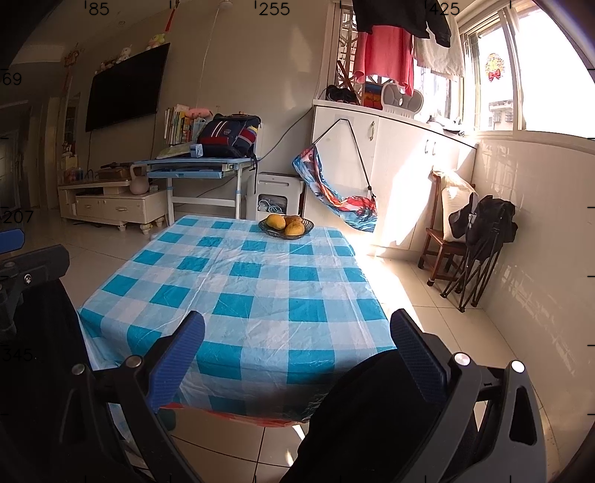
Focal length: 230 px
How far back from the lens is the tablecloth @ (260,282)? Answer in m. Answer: Close to 0.39m.
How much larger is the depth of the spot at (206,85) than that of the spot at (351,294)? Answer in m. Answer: It's 0.98m farther away.
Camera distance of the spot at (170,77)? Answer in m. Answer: That's 1.30m.
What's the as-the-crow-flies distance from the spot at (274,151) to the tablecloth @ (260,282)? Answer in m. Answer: Close to 1.41m.
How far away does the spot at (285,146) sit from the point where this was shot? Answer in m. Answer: It's roughly 1.54m from the lens.
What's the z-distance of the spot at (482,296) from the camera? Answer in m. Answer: It's roughly 1.06m from the lens.
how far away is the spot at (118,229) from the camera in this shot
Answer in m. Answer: The depth is 1.53m.
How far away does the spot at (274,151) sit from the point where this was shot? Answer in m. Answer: 1.56m.
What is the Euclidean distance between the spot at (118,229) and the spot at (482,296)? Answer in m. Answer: ~2.78m
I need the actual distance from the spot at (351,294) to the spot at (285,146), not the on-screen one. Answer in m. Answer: They're about 1.44m apart.
